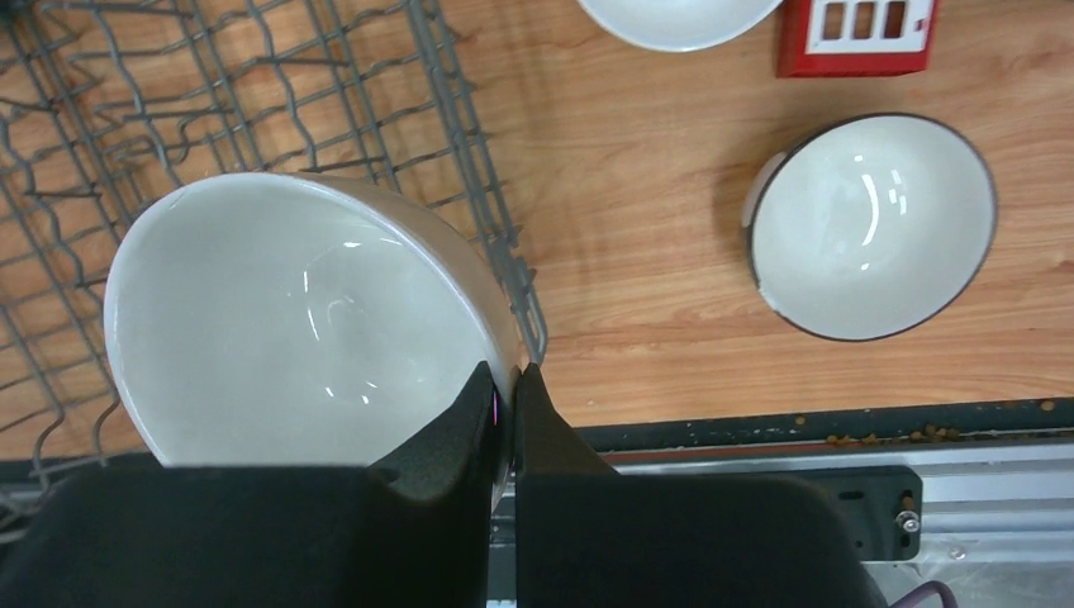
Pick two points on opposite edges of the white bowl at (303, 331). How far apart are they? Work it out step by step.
Physical span: about 10.8 cm
Edges: (104, 319), (514, 319)
Span in pixels = 514 - 104 = 410 px
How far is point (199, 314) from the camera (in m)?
0.160
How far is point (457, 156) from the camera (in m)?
0.342
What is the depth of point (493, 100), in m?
0.331
